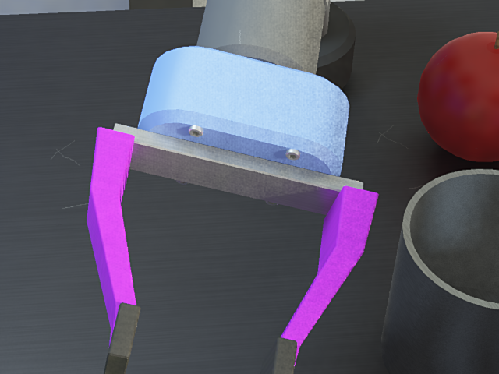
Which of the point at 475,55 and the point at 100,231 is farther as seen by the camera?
the point at 475,55

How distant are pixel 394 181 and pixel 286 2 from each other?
0.692 ft

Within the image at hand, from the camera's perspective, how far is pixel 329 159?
12.93 inches

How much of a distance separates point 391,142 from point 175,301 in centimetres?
17.0

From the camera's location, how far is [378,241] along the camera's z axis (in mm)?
506

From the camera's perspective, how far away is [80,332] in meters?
0.46

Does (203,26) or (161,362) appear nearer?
(203,26)

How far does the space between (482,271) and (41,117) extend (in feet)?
0.90

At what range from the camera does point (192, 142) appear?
0.33m

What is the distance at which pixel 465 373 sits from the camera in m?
0.40

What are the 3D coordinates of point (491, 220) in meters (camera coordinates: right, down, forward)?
(0.113, 0.016, 0.444)

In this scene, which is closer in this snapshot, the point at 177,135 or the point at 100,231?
the point at 100,231

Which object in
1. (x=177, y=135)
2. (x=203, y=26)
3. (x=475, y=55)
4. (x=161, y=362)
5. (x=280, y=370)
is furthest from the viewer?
(x=475, y=55)

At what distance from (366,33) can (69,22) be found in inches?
7.88

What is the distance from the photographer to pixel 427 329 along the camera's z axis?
1.309ft

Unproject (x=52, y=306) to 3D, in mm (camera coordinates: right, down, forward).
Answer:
(-98, 59, 472)

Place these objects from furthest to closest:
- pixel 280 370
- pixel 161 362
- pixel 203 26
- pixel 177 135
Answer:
1. pixel 161 362
2. pixel 203 26
3. pixel 177 135
4. pixel 280 370

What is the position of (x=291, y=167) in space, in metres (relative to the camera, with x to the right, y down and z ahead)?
(0.015, -0.007, 0.332)

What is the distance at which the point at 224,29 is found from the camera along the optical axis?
1.130 ft

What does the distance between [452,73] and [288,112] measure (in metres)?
0.21

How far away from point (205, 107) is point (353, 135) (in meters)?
0.26

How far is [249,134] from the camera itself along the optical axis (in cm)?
32.2

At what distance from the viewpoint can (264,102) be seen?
0.33 metres
